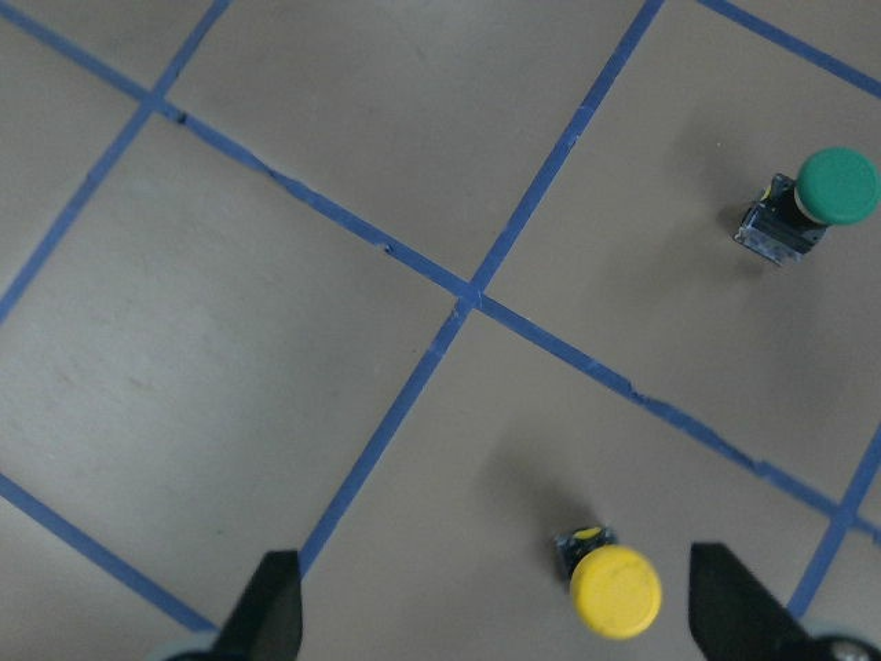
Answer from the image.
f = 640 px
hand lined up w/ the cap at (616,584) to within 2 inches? No
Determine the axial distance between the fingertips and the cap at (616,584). About 0.113 meters
